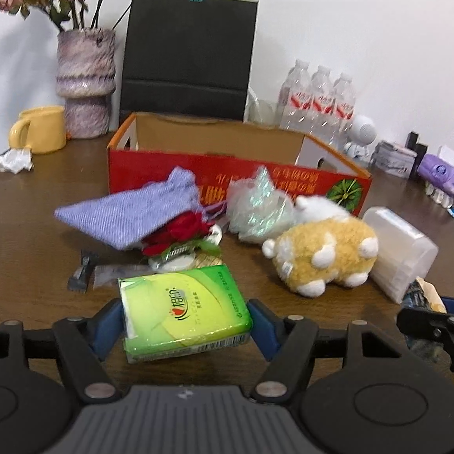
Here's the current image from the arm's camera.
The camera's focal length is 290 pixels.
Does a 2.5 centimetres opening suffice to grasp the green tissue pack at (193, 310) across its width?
No.

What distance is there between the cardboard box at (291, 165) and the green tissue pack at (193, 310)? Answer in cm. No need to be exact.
23 centimetres.

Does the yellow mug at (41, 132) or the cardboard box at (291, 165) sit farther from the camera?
The yellow mug.

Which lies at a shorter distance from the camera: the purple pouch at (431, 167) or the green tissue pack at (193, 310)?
The green tissue pack.

